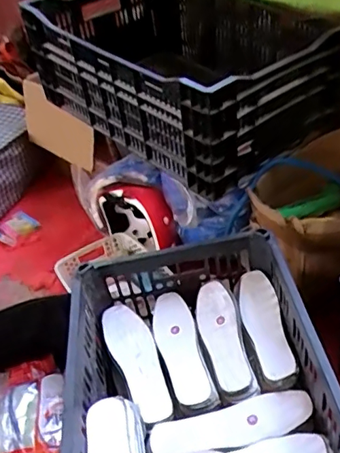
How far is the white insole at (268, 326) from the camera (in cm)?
83.2
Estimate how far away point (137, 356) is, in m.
0.795
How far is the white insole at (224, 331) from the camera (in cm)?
82.6
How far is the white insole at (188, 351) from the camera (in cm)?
81.9
